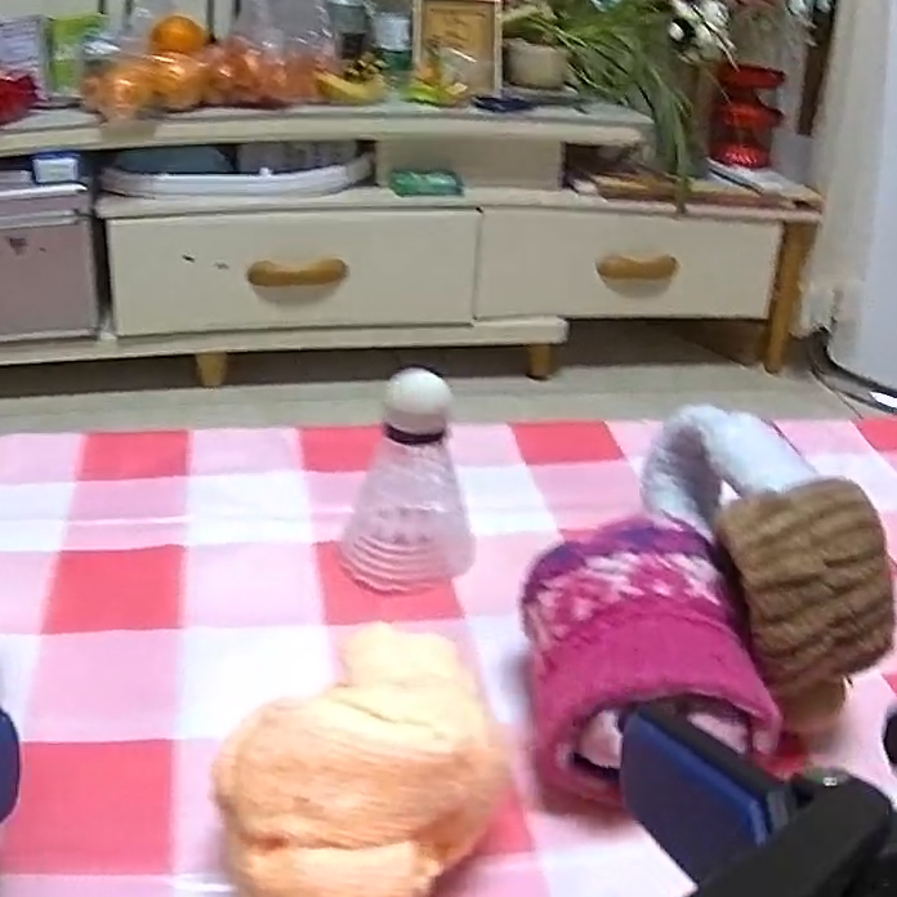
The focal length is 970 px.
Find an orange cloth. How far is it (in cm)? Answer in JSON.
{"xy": [362, 789], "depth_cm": 21.4}
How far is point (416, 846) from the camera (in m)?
0.223
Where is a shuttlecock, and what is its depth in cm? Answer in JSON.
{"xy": [405, 539], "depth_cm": 37.6}
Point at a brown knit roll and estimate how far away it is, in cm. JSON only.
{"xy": [806, 550], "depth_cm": 26.9}
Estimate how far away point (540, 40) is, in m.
1.432
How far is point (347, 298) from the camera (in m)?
1.413
